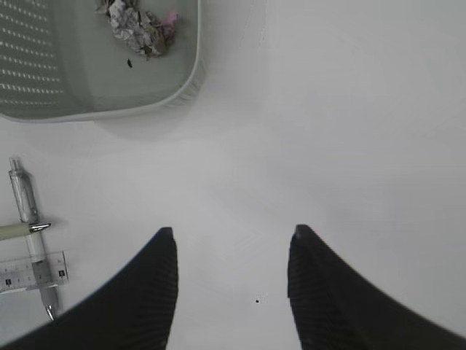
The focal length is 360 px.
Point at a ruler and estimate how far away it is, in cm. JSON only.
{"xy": [22, 275], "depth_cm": 32.7}
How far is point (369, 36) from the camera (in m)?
0.301
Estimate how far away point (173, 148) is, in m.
0.316
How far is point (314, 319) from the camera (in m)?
0.091
